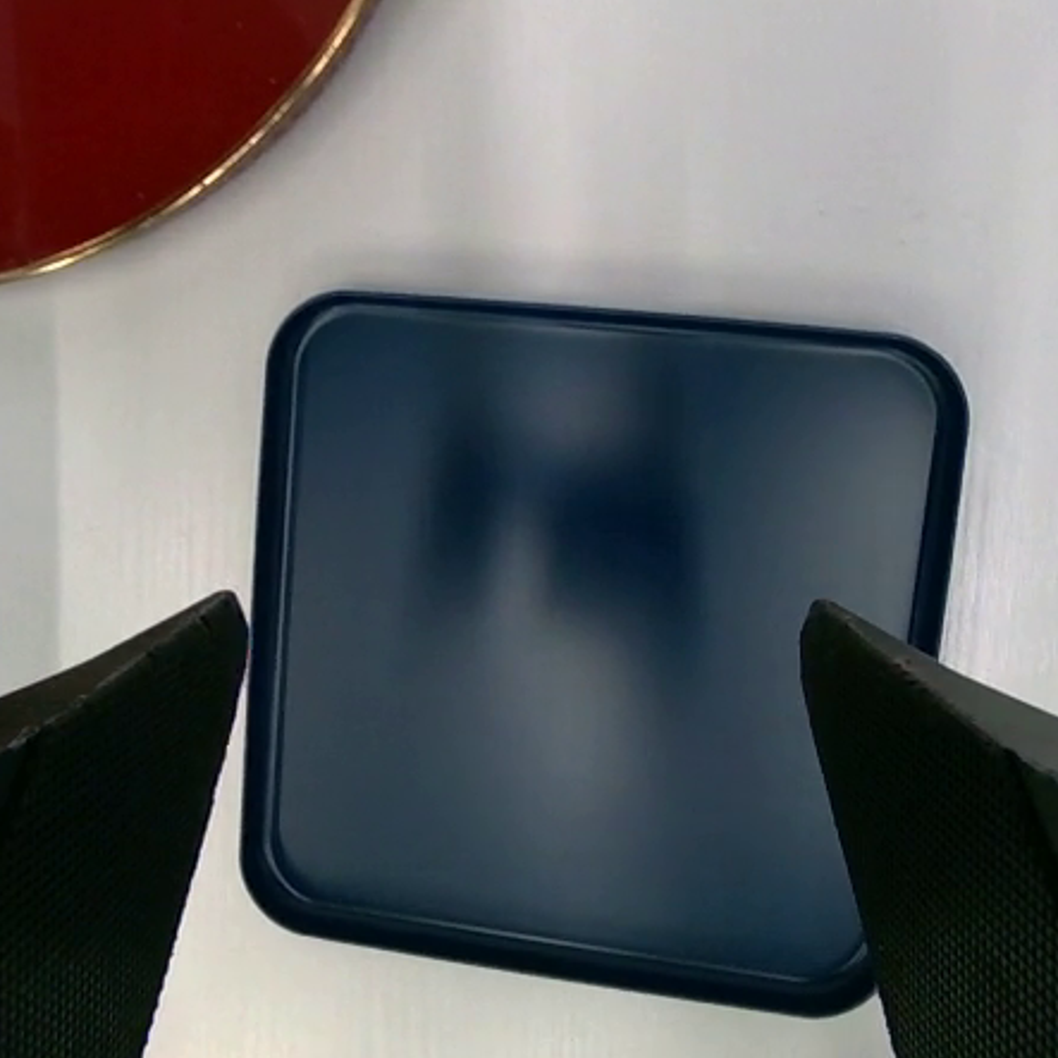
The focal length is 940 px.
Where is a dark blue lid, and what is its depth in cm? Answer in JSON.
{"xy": [605, 722], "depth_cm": 26.4}
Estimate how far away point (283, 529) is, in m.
0.269
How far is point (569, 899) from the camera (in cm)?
27.1
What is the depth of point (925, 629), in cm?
25.0
